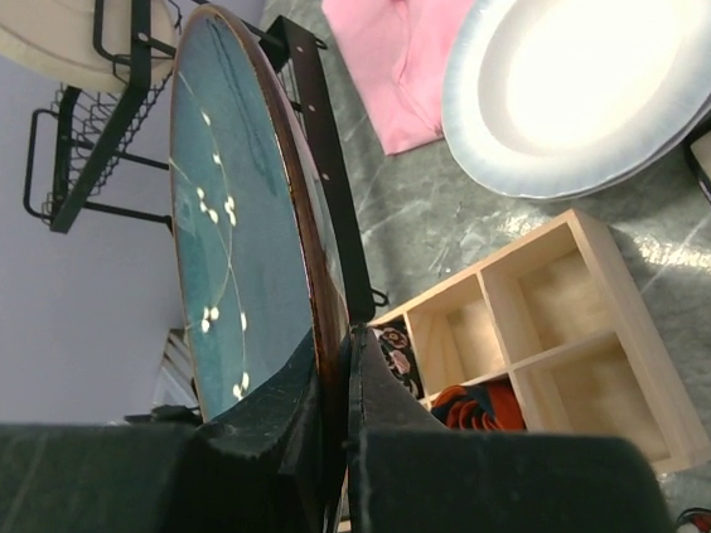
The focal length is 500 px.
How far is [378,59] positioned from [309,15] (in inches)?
8.26

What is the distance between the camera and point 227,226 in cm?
24.1

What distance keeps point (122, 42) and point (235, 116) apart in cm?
31.1

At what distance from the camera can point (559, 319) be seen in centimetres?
36.1

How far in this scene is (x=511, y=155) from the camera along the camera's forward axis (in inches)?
14.40

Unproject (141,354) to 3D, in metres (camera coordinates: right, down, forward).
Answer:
(-0.377, 0.156, 0.868)

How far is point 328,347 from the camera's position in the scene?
0.108 m

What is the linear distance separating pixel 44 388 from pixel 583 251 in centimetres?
82.1

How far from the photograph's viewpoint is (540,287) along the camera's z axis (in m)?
0.375

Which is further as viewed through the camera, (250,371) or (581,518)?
(250,371)

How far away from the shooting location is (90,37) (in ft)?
1.362

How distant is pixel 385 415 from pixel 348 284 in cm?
39.5

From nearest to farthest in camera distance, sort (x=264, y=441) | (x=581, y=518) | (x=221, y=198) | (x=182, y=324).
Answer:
(x=581, y=518)
(x=264, y=441)
(x=221, y=198)
(x=182, y=324)

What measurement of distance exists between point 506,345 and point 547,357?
3.0cm

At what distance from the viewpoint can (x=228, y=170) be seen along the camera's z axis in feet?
0.734

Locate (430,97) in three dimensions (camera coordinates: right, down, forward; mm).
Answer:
(70, -158, 463)

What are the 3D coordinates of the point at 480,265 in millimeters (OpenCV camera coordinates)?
(91, -1, 359)

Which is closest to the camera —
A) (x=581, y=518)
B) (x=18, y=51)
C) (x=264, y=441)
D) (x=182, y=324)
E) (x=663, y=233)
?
(x=581, y=518)

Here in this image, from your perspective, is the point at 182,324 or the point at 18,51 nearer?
the point at 18,51

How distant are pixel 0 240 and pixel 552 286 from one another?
2.411ft

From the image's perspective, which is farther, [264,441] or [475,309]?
[475,309]

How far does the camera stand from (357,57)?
0.578 metres

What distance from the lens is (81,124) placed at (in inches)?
26.61
